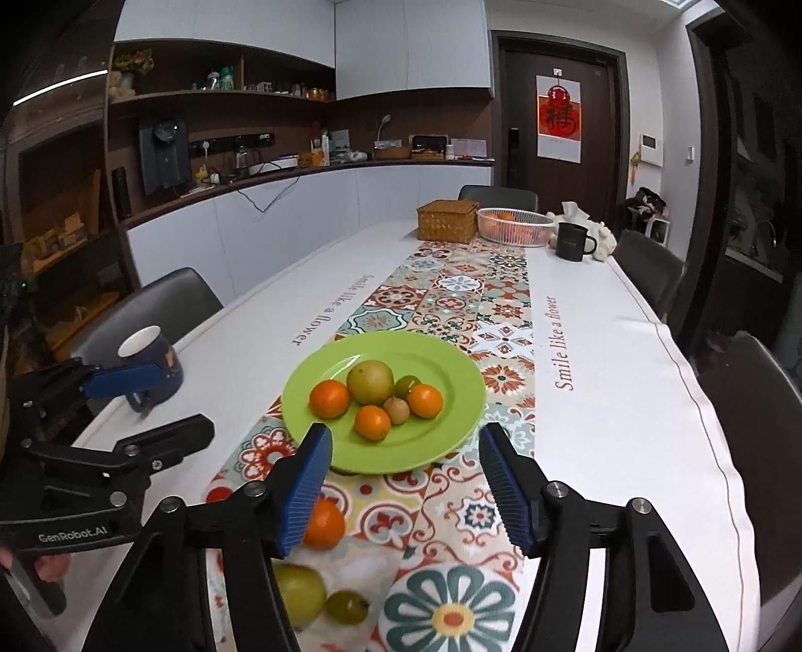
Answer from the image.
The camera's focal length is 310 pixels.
Which way do you tap the big green fruit at pixel (x=371, y=381), left or right in this view, to open the gap between it and the dark mug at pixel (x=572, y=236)?
left
Going sideways from the left border of the picture to the dark mug, would the path cross the big green fruit at pixel (x=371, y=381)'s horizontal position?
yes
Lowering the maximum range of a depth filter until one of the big green fruit at pixel (x=371, y=381) or the dark mug is dropped, which goes first?
the dark mug
